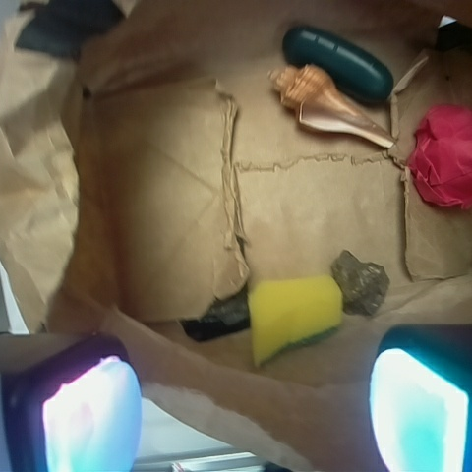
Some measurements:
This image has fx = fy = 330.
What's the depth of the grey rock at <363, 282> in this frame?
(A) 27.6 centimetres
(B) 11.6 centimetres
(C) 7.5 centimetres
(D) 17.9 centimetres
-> D
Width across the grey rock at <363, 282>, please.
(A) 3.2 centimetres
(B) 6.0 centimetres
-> A
